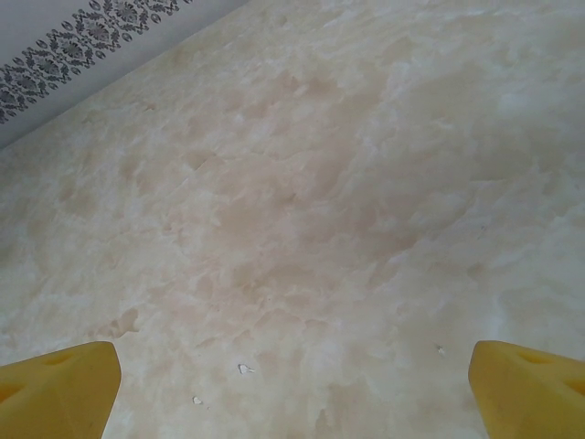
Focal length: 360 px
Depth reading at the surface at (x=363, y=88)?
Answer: 13.7 inches
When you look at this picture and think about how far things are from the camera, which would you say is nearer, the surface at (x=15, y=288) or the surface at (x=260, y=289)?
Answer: the surface at (x=260, y=289)
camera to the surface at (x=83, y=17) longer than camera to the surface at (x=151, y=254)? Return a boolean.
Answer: true
